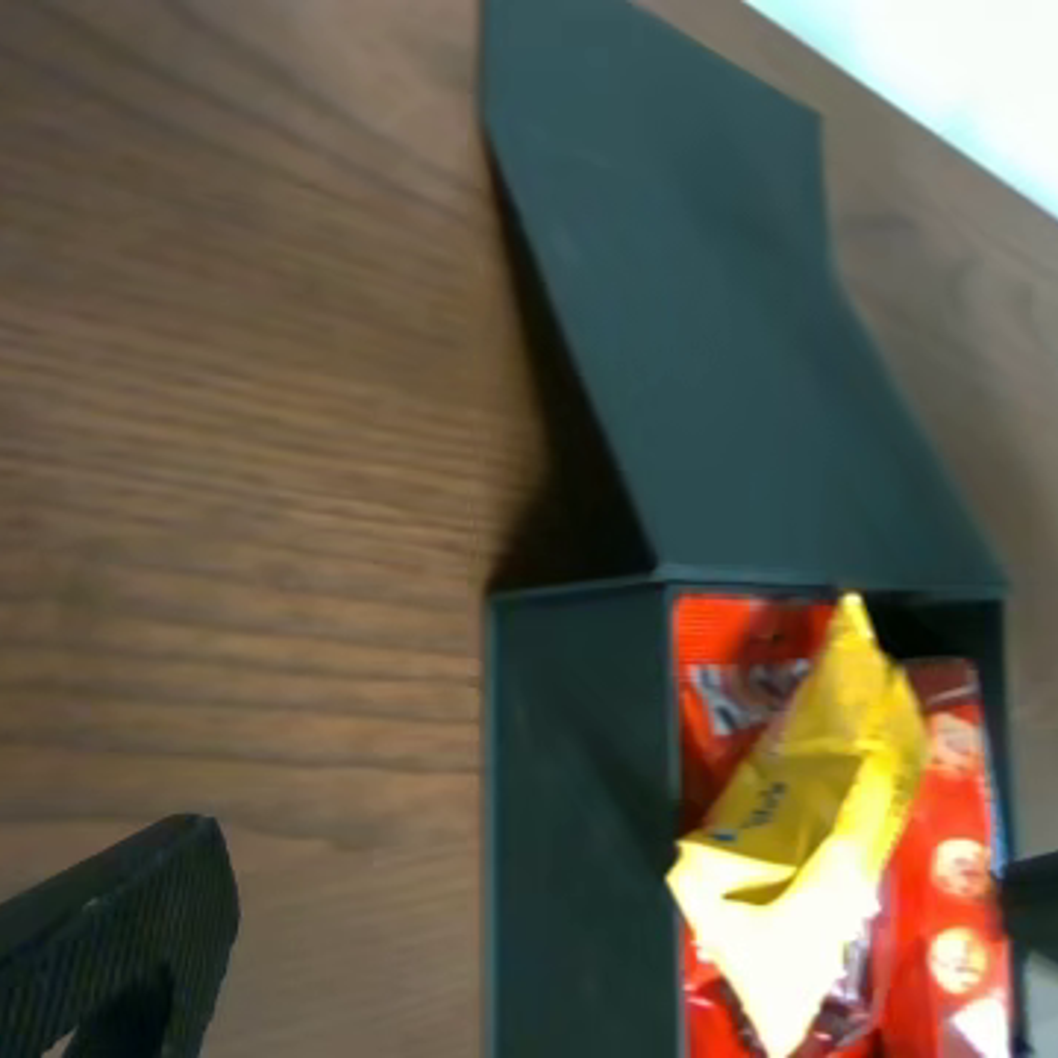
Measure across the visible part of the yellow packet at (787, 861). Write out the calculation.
Actual size ≈ 9.6 cm
Opposite edges: (722, 971), (901, 673)
Size in the image = √((901 - 722)² + (971 - 673)²) = 348 px
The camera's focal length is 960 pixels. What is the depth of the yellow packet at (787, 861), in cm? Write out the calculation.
Depth = focal length · actual size / size in the image = 960 · 9.6 / 348 = 26.5 cm
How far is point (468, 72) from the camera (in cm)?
32.6
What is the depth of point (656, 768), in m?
0.248
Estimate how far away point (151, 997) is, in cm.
8.3
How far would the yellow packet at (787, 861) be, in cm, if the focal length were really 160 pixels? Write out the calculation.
Depth = focal length · actual size / size in the image = 160 · 9.6 / 348 = 4.4 cm
